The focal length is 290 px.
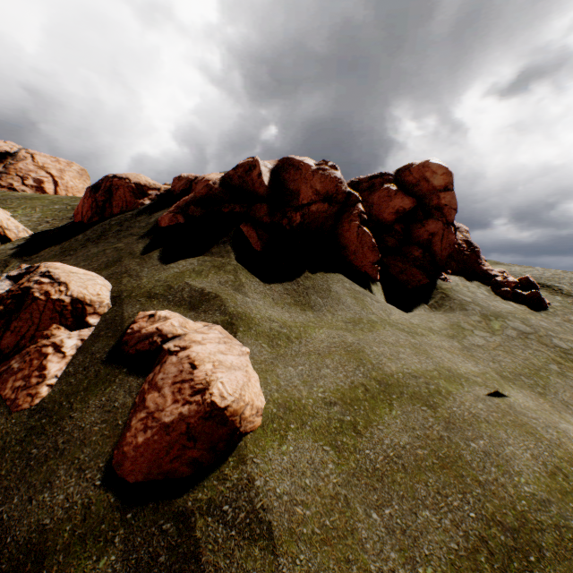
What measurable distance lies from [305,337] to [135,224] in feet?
41.3

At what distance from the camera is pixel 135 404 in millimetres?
6148

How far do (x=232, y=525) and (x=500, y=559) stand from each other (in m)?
4.57

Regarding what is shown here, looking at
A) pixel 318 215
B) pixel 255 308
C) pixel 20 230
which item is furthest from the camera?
pixel 20 230

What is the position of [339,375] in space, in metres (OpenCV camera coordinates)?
(1.41, 2.36, 7.58)

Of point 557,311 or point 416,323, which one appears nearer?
point 416,323

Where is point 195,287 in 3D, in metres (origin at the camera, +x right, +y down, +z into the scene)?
(-3.09, 0.05, 9.74)

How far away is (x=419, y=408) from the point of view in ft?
23.5

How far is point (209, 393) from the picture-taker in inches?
216

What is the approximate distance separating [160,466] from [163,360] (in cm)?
244

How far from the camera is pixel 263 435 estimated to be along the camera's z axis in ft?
18.3

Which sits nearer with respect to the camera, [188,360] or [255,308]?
[188,360]

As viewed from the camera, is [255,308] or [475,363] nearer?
[255,308]

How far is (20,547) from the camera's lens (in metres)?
4.40

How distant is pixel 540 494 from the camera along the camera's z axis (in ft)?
19.0

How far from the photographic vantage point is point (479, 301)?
17.4m

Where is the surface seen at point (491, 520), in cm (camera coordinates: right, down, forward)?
(379, 432, 529)

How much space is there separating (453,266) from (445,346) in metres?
12.5

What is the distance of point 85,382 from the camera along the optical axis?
6945 mm

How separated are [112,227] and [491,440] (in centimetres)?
1948

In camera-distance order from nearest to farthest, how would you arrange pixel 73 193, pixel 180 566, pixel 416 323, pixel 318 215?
1. pixel 180 566
2. pixel 416 323
3. pixel 318 215
4. pixel 73 193

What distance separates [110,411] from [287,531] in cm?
428

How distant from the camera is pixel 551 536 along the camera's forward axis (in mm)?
5211
